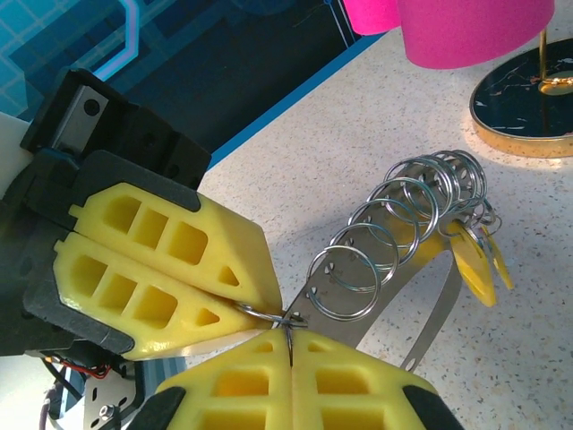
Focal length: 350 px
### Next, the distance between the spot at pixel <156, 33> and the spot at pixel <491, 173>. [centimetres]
52.5 centimetres

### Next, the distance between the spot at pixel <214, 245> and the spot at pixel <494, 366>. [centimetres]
21.7 centimetres

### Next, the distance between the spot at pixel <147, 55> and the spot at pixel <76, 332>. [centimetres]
57.6 centimetres

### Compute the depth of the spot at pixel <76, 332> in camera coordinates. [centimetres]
9.7 centimetres

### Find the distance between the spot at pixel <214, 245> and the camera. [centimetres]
9.9 centimetres

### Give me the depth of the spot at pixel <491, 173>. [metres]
0.320 metres

